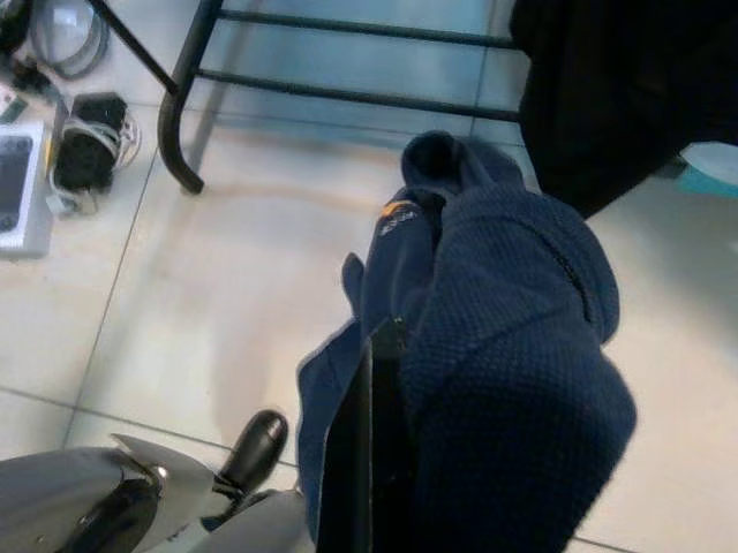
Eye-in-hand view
[request] Compare the depth of the surface at (145, 493) and the dark navy knit garment at (507, 347). Which is farther?
[reply] surface at (145, 493)
[request] Compare the depth of the surface at (63, 322) and the surface at (95, 509). Which is farther?
[reply] surface at (63, 322)
[request] Compare the depth of the surface at (10, 172) and the surface at (484, 343). Which is farther?
[reply] surface at (10, 172)
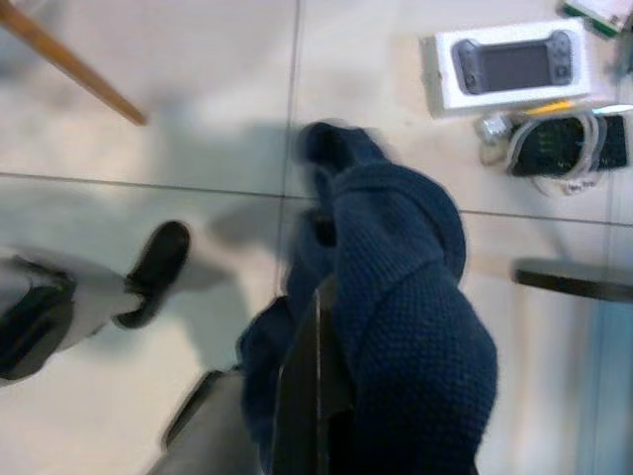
[request] Compare the depth of the handheld console at (510, 67) and the dark blue knitted garment at (405, 316). Which is farther?
[reply] handheld console
[request] Compare the depth of the surface at (442, 49) and the surface at (393, 233). Which is farther?
[reply] surface at (442, 49)
